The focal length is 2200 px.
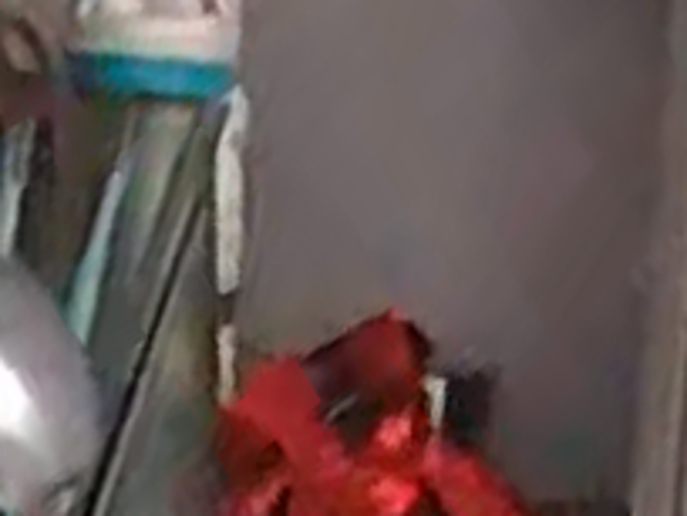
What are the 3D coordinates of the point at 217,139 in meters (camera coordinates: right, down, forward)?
(-0.057, -0.053, 1.020)

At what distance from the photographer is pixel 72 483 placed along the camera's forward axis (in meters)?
0.489

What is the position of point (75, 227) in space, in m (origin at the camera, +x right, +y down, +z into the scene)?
(-0.122, -0.013, 1.033)

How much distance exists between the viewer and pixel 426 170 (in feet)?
4.506

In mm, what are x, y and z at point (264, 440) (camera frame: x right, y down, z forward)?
(-36, 84, 1027)

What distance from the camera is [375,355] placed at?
108.4 cm

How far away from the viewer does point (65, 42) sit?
1011 millimetres

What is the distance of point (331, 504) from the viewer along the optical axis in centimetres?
102.0

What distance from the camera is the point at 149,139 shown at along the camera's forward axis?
1024mm

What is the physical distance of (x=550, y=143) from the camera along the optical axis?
1.254 metres

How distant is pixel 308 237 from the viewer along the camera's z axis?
59.16 inches

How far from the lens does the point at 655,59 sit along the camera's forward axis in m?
1.036

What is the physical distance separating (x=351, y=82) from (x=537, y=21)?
0.225 m
